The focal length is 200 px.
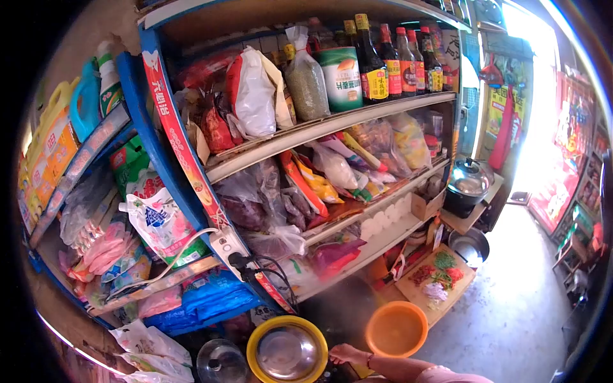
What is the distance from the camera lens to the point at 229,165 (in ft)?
1.179

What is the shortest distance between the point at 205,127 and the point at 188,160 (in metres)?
0.095

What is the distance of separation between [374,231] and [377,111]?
0.621 meters

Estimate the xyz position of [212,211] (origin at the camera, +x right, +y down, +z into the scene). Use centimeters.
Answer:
(-22.0, 2.5, 37.0)

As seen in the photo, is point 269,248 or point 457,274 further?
point 457,274

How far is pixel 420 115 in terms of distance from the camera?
760 mm

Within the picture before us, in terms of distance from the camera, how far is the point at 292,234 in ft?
1.607

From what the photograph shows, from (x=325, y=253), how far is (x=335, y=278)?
0.475 ft

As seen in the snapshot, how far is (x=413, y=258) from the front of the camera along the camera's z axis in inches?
46.28

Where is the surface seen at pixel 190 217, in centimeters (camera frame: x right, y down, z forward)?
(-26.2, 3.6, 34.5)

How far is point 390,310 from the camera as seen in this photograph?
70.0 cm

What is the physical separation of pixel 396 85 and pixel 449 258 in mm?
1056

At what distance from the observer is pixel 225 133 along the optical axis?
0.364 meters

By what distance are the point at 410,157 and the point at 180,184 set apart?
74.1 centimetres

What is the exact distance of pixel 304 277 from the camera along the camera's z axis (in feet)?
2.470

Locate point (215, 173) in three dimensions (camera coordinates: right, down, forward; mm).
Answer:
(-204, -53, 353)

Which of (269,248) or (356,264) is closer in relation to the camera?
(269,248)

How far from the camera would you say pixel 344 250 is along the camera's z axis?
78.4 centimetres

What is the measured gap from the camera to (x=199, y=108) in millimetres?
375

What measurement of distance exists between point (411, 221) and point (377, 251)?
0.294 metres
